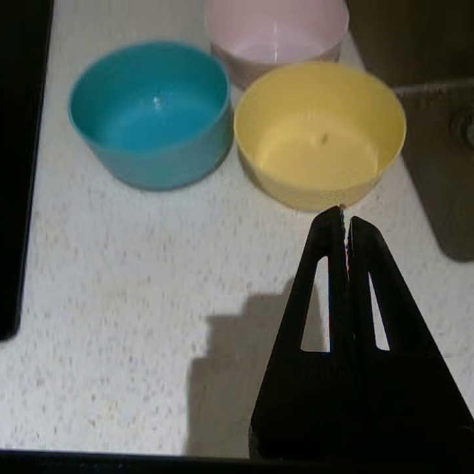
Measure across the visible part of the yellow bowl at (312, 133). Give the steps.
Real size ≈ 11.7 cm
Endpoints: (267, 193), (362, 70)
Size in pixels = √((362 - 267)² + (193 - 70)²) = 155 px
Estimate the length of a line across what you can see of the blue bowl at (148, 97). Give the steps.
Real size ≈ 11.5 cm
Endpoints: (145, 43), (155, 190)
Size in pixels = √((155 - 145)² + (190 - 43)²) = 147 px
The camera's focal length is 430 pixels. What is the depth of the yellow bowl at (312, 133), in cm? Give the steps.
Depth = focal length · real size / size in pixels = 430 · 11.7 / 155 = 32.5 cm
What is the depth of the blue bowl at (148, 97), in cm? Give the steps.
Depth = focal length · real size / size in pixels = 430 · 11.5 / 147 = 33.6 cm
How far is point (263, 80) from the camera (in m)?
0.32
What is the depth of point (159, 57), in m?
0.33
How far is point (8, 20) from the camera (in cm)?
40.2
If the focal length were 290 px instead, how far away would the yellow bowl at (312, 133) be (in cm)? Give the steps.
Depth = focal length · real size / size in pixels = 290 · 11.7 / 155 = 21.9 cm
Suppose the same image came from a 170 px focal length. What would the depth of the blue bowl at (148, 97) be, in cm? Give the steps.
Depth = focal length · real size / size in pixels = 170 · 11.5 / 147 = 13.3 cm
